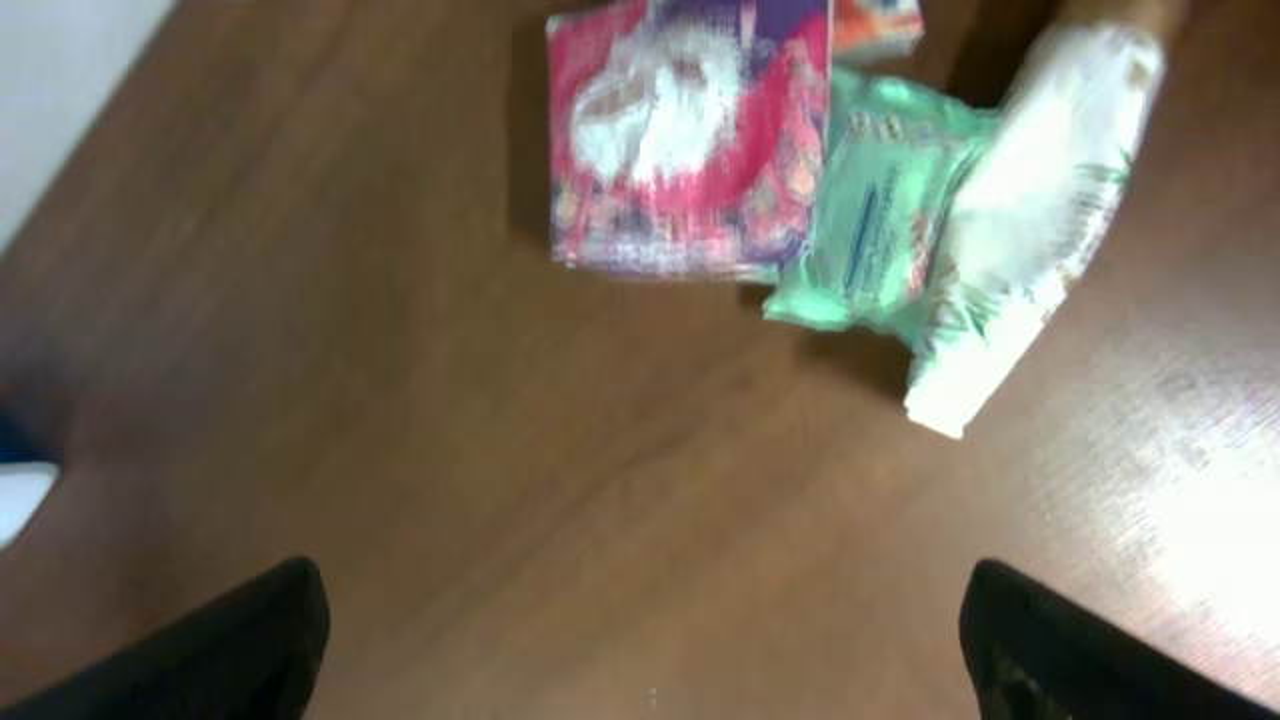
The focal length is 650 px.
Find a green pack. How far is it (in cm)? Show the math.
Location: (909, 137)
Edges: (847, 327), (917, 86)
Span in pixels = √((917 - 847)² + (327 - 86)²) = 251 px
Real span ≈ 11.8 cm
Depth = focal length × real span / span in pixels = 650 × 11.8 / 251 = 30.6 cm
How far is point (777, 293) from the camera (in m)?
0.33
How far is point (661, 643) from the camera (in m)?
0.38
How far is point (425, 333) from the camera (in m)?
0.40
